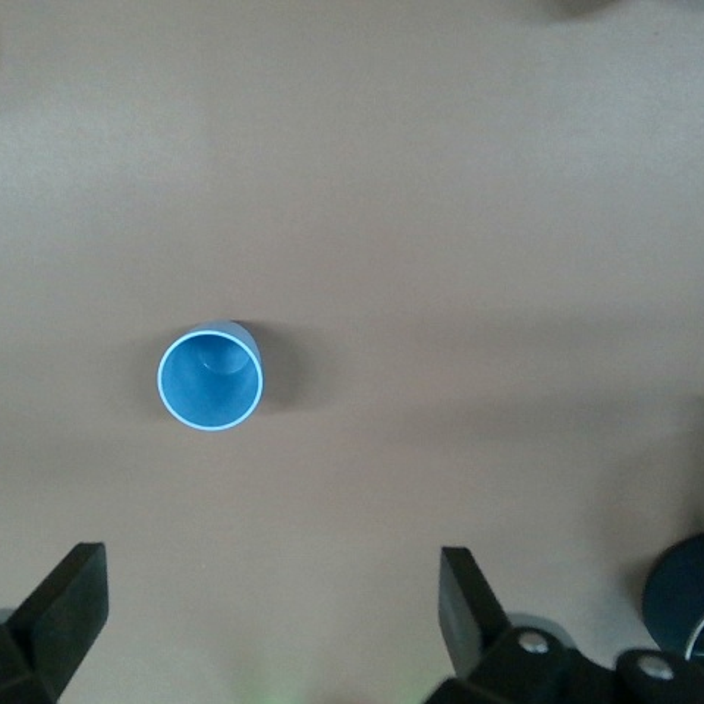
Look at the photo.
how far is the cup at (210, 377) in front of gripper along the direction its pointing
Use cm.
36.5 centimeters
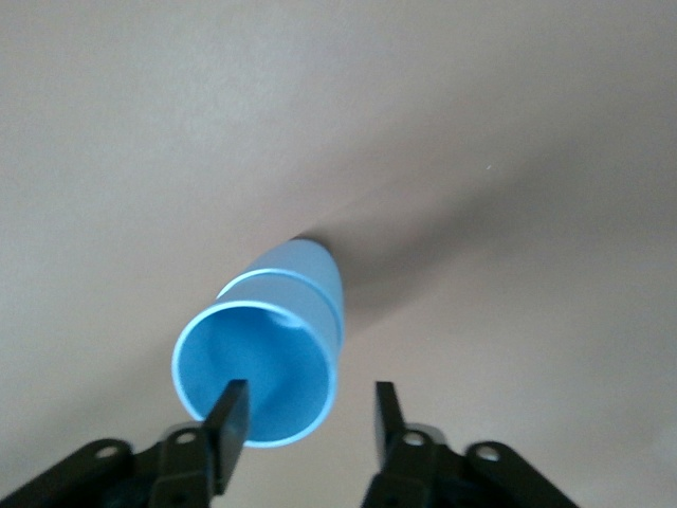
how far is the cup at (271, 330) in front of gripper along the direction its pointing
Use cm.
12.3 centimeters
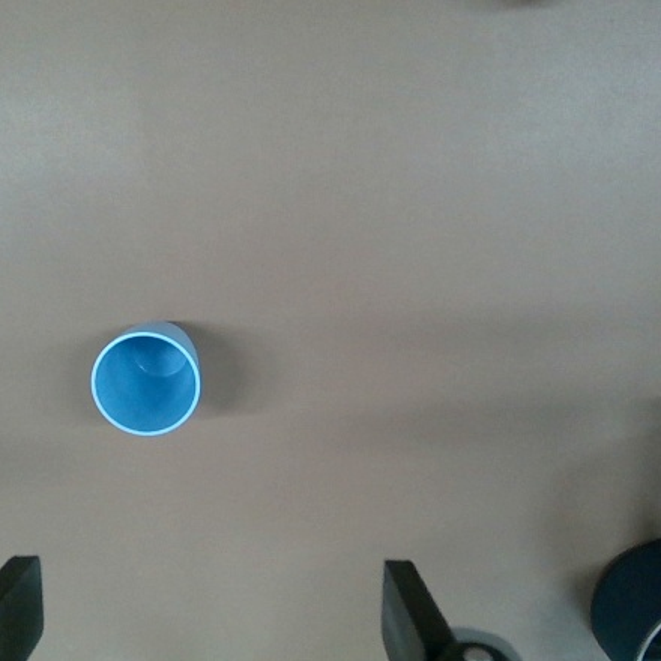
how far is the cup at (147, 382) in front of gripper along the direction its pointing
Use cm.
35.7 centimeters
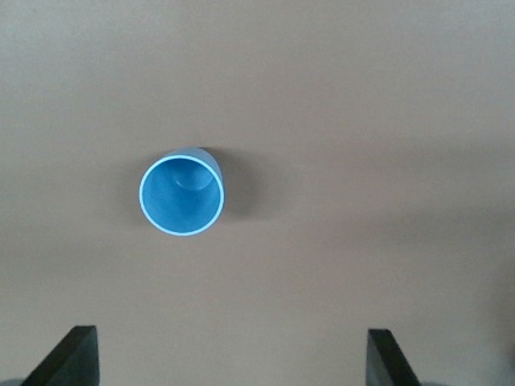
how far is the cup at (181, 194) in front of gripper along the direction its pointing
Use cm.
36.2 centimeters
